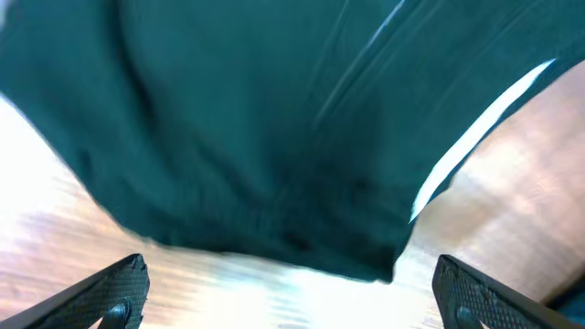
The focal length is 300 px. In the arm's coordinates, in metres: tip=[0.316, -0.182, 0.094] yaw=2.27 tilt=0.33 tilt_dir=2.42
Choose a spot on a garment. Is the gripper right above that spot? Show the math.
Garment: at (252, 122)
Where the gripper would land: (239, 156)
Error right in the image ≈ 0.010 m
Error up in the image ≈ 0.021 m
Image right, in the arm's axes = (cos(yaw), sin(yaw)) = (cos(2.27), sin(2.27)) = (-0.644, 0.765)
Image up, in the arm's axes = (-sin(yaw), cos(yaw)) = (-0.765, -0.644)
Move = error right · image right + error up · image up = 0.010 · (-0.644, 0.765) + 0.021 · (-0.765, -0.644) = (-0.023, -0.006) m
Goal = tip + move = (0.316, -0.182) + (-0.023, -0.006) = (0.293, -0.188) m
Length of the move = √((-0.023)² + (-0.006)²) = 0.024 m
Lined up (within 0.02 m)? 0.024 ≥ 0.02, so no
